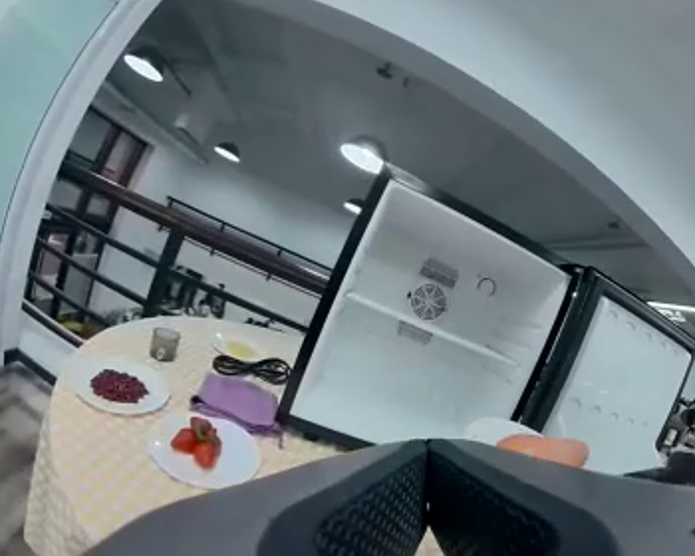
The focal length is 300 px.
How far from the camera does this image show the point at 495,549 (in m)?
0.057

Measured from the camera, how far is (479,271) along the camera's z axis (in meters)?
0.646

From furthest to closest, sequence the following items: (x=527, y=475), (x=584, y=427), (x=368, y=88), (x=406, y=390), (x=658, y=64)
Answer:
1. (x=368, y=88)
2. (x=658, y=64)
3. (x=406, y=390)
4. (x=584, y=427)
5. (x=527, y=475)

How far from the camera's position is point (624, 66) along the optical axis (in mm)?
1165

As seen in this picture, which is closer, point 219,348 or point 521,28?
point 219,348

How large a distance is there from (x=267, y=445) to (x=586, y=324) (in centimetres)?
55.6

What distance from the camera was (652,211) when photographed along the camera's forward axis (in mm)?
1203

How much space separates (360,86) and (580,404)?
326.8cm

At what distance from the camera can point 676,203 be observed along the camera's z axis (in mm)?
1200

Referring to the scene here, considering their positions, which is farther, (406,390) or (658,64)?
(658,64)

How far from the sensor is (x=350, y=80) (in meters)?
2.789

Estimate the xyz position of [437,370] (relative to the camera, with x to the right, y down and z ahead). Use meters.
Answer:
(0.205, 0.218, 0.658)

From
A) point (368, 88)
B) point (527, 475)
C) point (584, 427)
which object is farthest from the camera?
point (368, 88)

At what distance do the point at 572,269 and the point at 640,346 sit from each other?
0.217m

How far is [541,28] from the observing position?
1184mm

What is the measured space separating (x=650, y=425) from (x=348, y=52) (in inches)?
126.63

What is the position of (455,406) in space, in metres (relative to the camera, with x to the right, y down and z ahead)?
(0.248, 0.310, 0.647)

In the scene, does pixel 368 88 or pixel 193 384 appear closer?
pixel 193 384

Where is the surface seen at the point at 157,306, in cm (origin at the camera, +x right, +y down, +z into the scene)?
(-83.0, 11.4, 127.1)

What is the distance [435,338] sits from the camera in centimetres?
65.9

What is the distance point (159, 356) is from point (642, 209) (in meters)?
2.233

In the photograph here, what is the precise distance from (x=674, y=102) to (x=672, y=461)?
8.578ft

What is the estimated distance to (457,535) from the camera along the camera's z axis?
7.5cm
